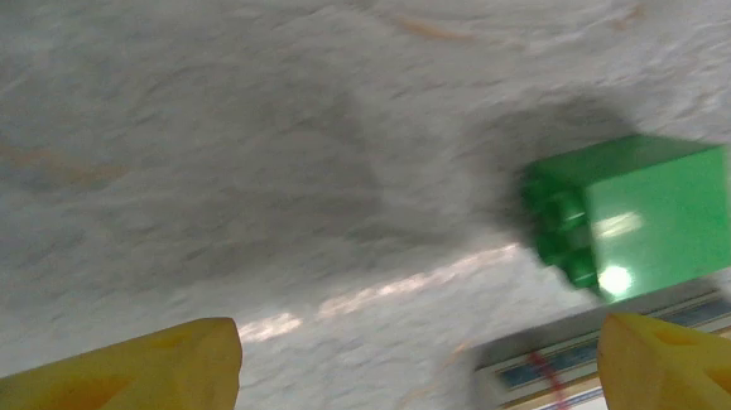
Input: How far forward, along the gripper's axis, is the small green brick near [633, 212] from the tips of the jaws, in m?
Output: I'd say 0.031 m.
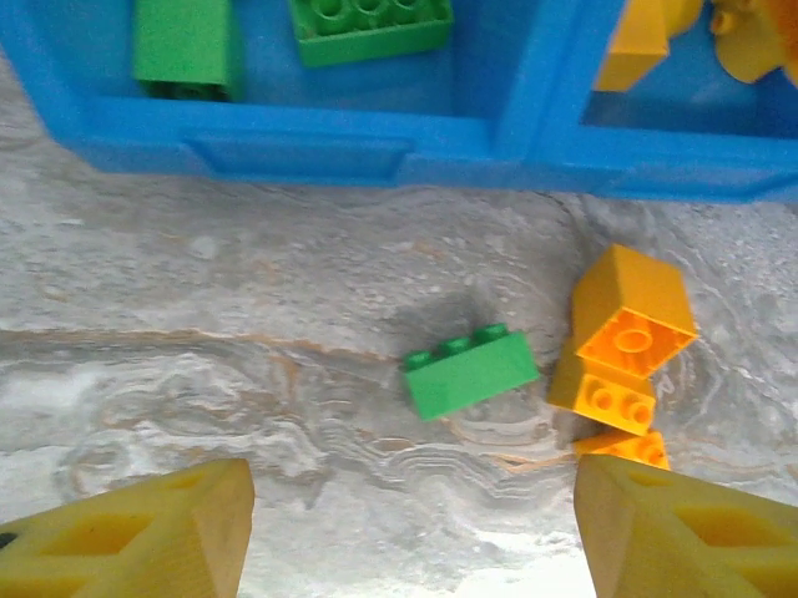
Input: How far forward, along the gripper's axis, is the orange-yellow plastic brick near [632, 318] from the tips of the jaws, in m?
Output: I'd say 0.098 m.
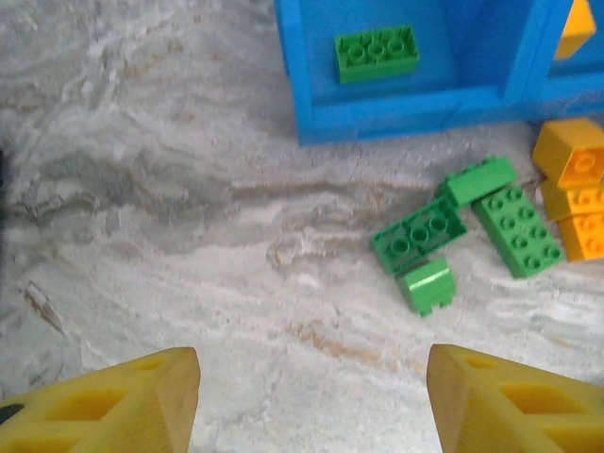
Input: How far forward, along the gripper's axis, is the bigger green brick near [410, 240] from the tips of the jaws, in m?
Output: I'd say 0.170 m.
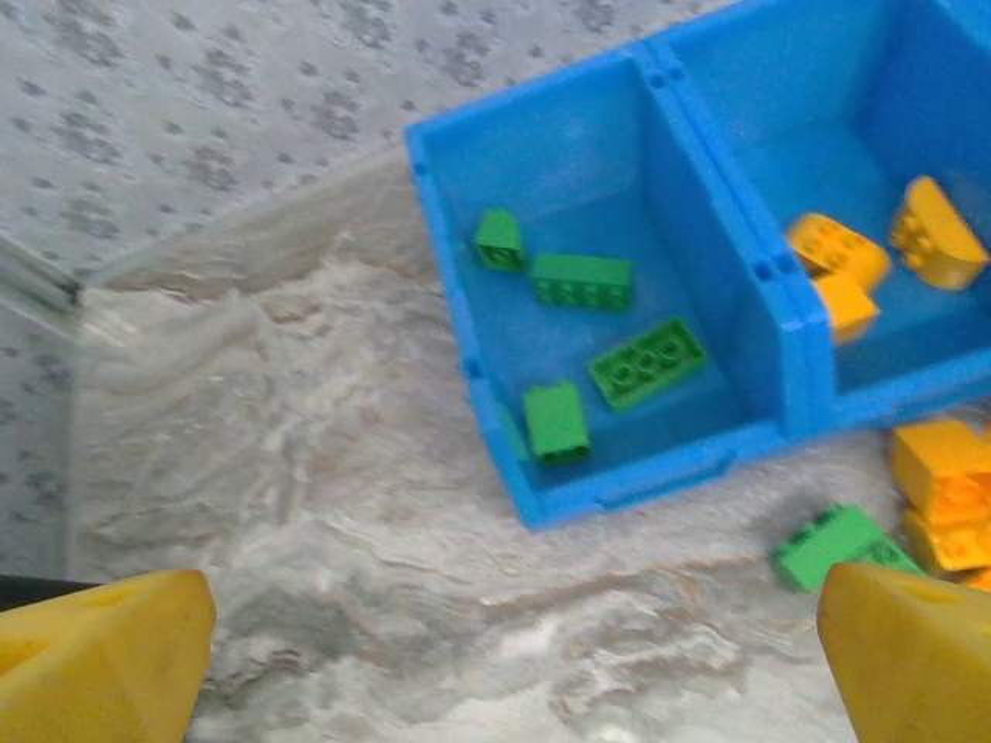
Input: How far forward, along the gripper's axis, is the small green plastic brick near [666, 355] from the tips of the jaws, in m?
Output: I'd say 0.276 m.
